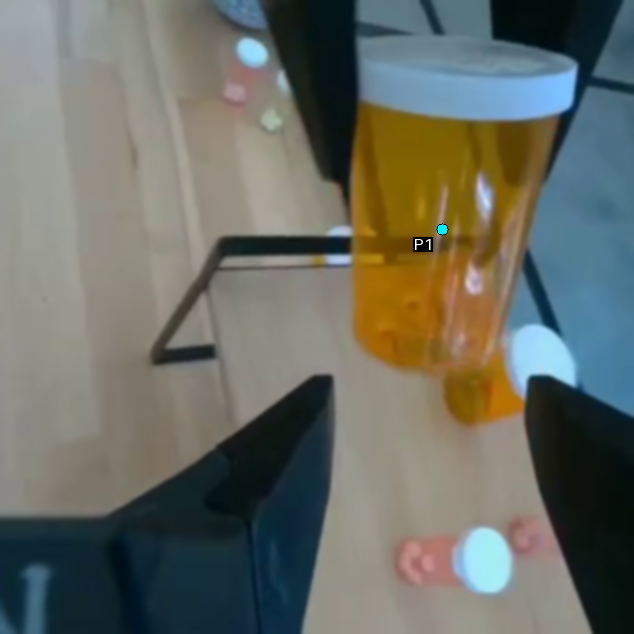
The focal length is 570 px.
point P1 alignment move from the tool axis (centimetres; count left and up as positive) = -1, 3
